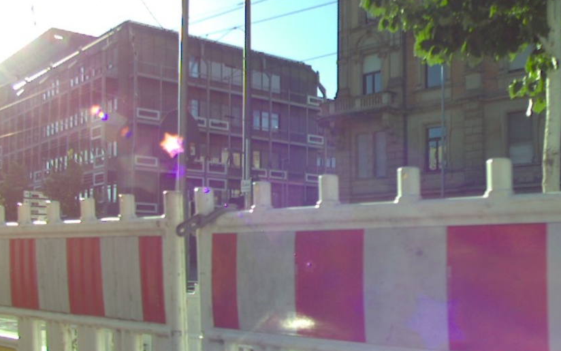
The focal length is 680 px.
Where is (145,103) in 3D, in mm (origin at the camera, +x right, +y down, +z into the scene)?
(-12116, -6160, 61574)

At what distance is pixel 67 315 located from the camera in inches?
599

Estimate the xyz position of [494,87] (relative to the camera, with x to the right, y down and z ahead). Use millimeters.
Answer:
(9645, -3790, 31160)

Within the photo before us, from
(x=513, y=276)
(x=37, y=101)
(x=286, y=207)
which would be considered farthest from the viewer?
(x=37, y=101)

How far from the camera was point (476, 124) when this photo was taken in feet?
103

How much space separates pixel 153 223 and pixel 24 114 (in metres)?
78.3

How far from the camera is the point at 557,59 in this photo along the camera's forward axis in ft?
13.6

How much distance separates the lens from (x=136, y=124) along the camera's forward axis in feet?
194

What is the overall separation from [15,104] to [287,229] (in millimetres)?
81619

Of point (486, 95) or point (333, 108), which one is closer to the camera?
point (486, 95)

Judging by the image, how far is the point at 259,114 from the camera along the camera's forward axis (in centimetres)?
7007

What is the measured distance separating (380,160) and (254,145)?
3512 cm

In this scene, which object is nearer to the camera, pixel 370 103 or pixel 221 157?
pixel 370 103

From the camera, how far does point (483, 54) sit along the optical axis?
14.5ft

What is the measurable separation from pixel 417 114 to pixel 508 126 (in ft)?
15.2

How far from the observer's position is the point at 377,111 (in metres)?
33.6

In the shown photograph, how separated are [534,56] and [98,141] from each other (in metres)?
58.2

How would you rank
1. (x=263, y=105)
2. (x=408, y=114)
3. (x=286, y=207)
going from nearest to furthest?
1. (x=286, y=207)
2. (x=408, y=114)
3. (x=263, y=105)

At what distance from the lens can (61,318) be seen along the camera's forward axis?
47.4 ft

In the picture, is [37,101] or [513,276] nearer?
[513,276]

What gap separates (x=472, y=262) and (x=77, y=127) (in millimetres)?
47553

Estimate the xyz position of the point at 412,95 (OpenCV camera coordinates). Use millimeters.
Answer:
(6474, -3767, 33870)

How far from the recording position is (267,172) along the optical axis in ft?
225
